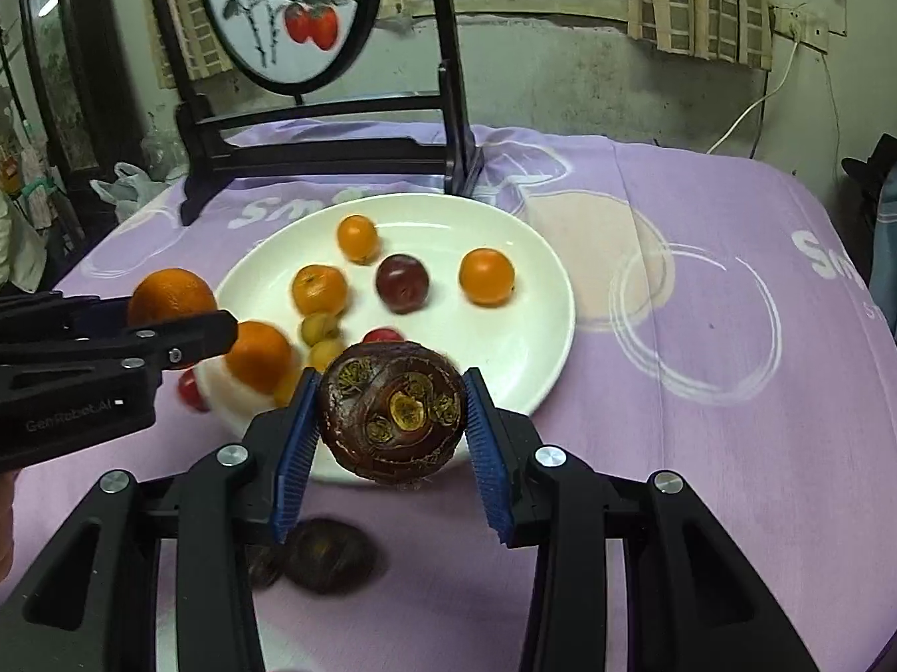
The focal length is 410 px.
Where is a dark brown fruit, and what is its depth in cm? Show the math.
Location: (392, 405)
Edge pixels: (319, 413), (465, 413)
Size in the image = 465 - 319 = 146 px
Physical size ≈ 4.0 cm
Distance = focal length × physical size / size in the image = 410 × 4.0 / 146 = 11.2 cm
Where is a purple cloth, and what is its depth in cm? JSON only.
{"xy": [731, 354], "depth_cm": 19.9}
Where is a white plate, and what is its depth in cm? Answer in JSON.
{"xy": [517, 342], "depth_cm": 25.0}
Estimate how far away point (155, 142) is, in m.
1.283
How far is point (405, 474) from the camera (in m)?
0.099
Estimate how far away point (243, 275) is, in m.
0.319
